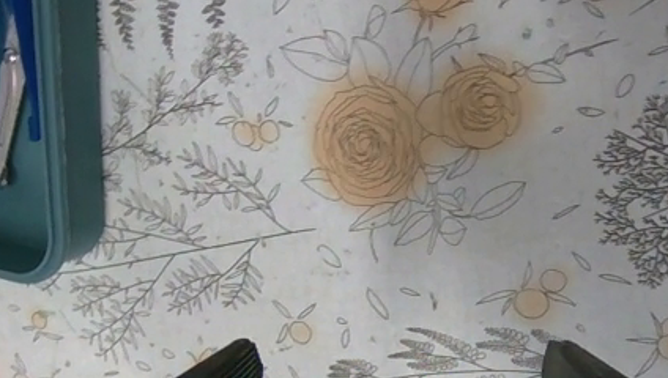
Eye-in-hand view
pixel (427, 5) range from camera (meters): 0.22
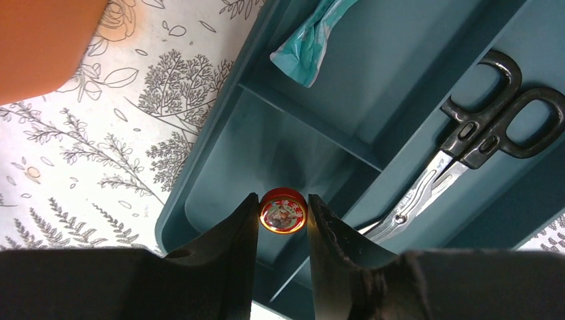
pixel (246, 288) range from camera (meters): 0.09
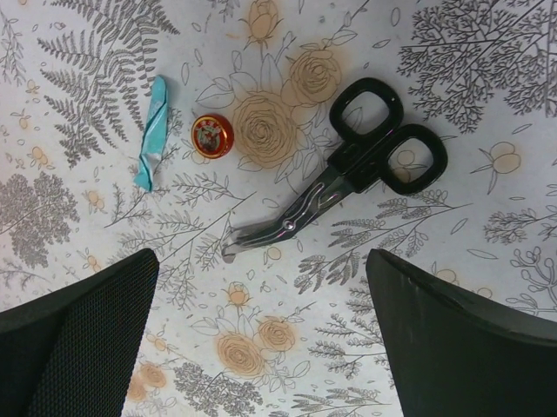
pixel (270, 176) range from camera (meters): 0.22
